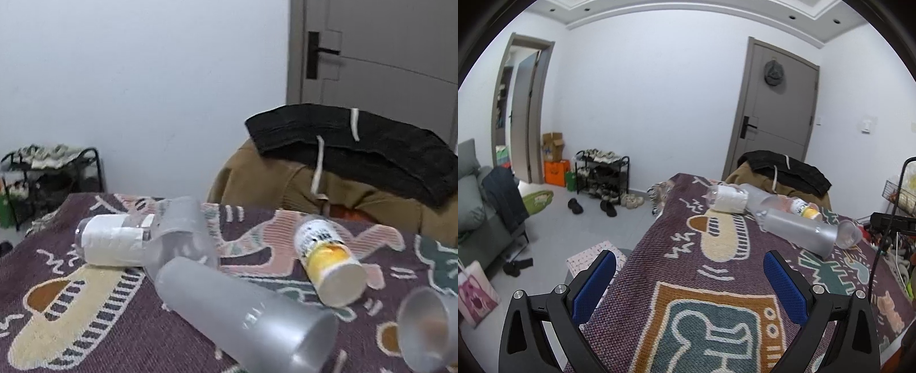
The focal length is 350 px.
Could you estimate how far the yellow-capped bottle at [329, 259] is from the camera, in cm? Roughly is fine. Return JSON.
=> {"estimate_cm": 38}
Please tell me the depth of the spot at [374, 319] as seen from the camera. Give it in cm. Roughly is fine. Return JSON.
=> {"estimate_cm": 37}
What's the range from the camera to the spot at [290, 22], in cm? Roughly is fine. Return JSON.
=> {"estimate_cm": 154}
Distance of the tall frosted cup at [249, 330] from the lens, in cm? Roughly is fine. Return JSON.
=> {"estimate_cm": 28}
Estimate the distance from the camera to the shorter frosted cup at [454, 330]. Give it in cm. Roughly is fine. Return JSON.
=> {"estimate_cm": 26}
What's the distance from my viewpoint to the spot at [300, 72], in cm? Roughly is fine. Return JSON.
=> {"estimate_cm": 163}
